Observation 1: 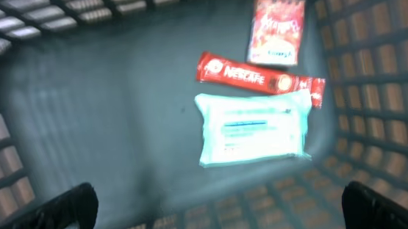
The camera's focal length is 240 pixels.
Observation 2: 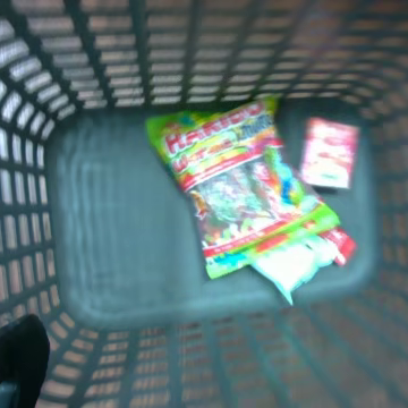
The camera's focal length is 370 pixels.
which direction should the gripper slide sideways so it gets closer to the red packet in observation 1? Right.
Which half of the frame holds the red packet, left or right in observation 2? Right.
